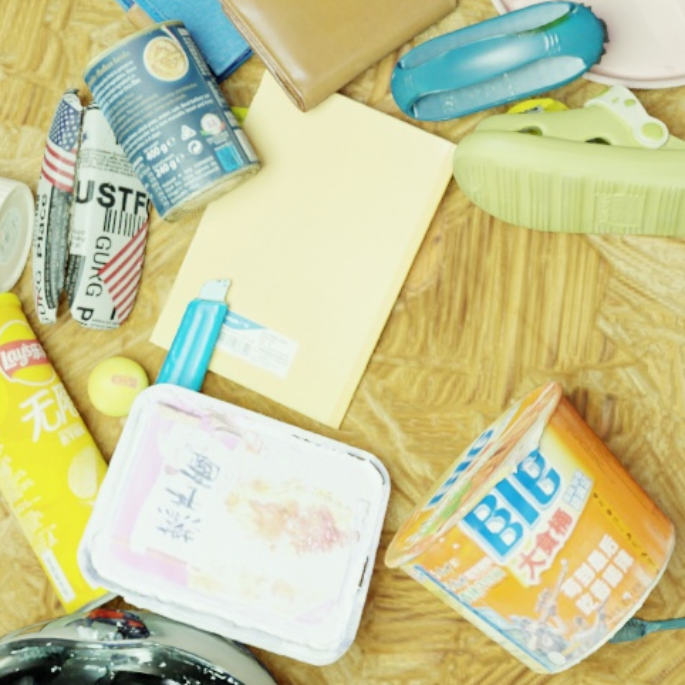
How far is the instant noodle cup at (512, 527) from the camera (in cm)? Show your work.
Edge pixels: (387, 565), (562, 389)
Actual size parallel to the image plane: about 14.7 cm
Apparent size = sqrt((562 - 387)^2 + (565 - 389)^2) = 248 px
Focal length: about 1300 px
Depth = focal length * actual size / apparent size = 1300 * 14.7 / 248 = 77.1 cm
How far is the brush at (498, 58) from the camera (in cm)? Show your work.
Edge pixels: (391, 95), (605, 27)
Actual size parallel to the image plane: about 14.1 cm
Apparent size = sqrt((605 - 391)^2 + (95 - 27)^2) = 225 px
Depth = focal length * actual size / apparent size = 1300 * 14.1 / 225 = 81.5 cm
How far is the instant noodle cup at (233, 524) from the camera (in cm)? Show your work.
Edge pixels: (103, 477), (373, 572)
Actual size parallel to the image plane: about 17.9 cm
Apparent size = sqrt((373 - 103)^2 + (572 - 477)^2) = 286 px
Depth = focal length * actual size / apparent size = 1300 * 17.9 / 286 = 81.4 cm
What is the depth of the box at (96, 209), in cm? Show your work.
Edge pixels: (74, 90), (52, 323)
Actual size parallel to the image plane: about 16.0 cm
Apparent size = sqrt((74 - 52)^2 + (323 - 90)^2) = 234 px
Depth = focal length * actual size / apparent size = 1300 * 16.0 / 234 = 88.9 cm
